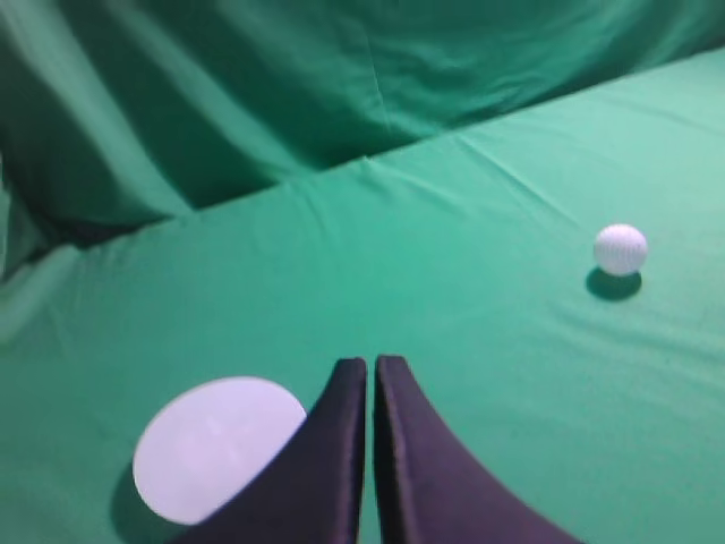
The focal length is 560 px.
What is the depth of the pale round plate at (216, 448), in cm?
37.1
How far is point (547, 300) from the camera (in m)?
0.456
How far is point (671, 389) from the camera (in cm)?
36.3
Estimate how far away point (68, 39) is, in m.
0.615
